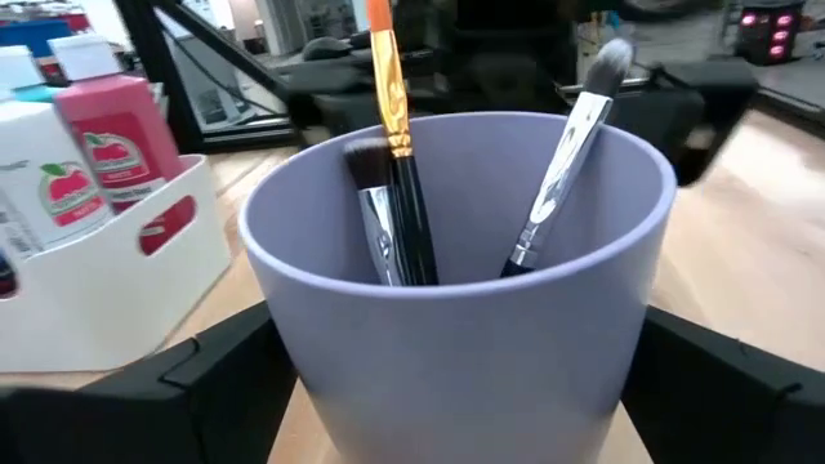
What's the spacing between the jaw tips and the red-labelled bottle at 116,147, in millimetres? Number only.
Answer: 241
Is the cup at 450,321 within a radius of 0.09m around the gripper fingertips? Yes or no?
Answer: yes
